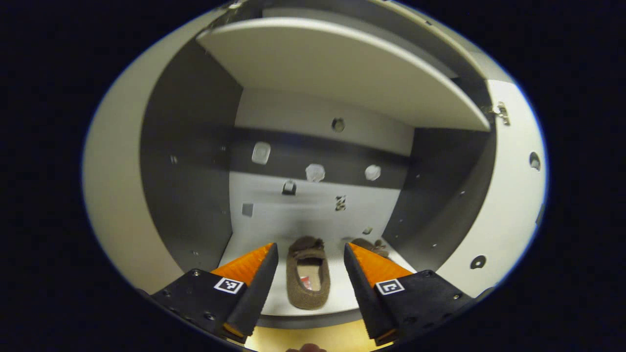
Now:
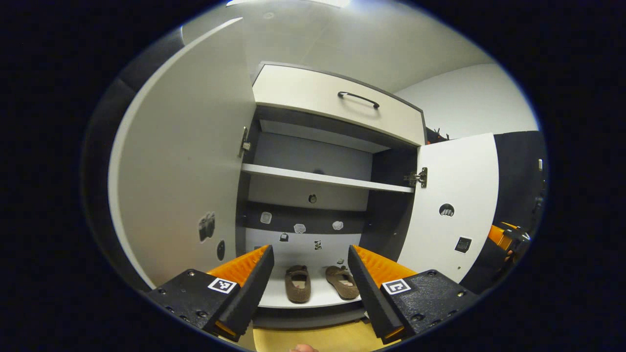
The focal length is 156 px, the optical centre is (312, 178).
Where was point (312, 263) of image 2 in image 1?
[330, 232]
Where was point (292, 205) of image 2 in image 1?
[305, 133]
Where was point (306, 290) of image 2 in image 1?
[326, 289]
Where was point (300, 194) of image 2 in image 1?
[319, 117]
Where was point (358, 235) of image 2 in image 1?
[396, 193]
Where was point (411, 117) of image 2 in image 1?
out of view
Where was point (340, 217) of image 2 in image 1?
[376, 160]
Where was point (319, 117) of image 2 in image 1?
out of view
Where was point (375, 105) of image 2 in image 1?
out of view
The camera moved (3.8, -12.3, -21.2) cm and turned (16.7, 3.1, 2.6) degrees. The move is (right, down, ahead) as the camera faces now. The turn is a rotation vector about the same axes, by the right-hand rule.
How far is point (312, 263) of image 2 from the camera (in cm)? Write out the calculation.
Match in image 1: (330, 232)
Lens distortion: too large to triangulate
Depth ≈ 58.4 cm
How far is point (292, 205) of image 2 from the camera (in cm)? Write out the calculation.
Match in image 1: (305, 133)
Lens distortion: too large to triangulate
Depth ≈ 56.1 cm
